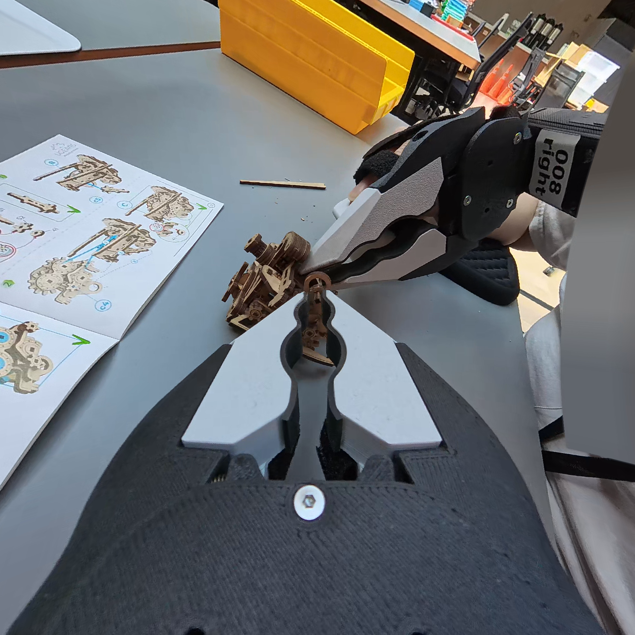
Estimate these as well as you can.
**Tell me: the surface at (x=256, y=52) or the surface at (x=217, y=406), which is nearer the camera?**
The surface at (x=217, y=406)

**Need depth of the surface at (x=338, y=336) from the camera. Answer in centimeters.**
About 10.0 cm

**Find the distance between the surface at (x=525, y=396) and the camera. Answer in centimeters.**
About 24.8 cm

**How far away from the viewer does the surface at (x=204, y=412) sit (centimeters)?**
About 7.2 cm

**What depth would a depth sensor at the camera report for the surface at (x=206, y=201) (centimeters)?**
About 24.1 cm

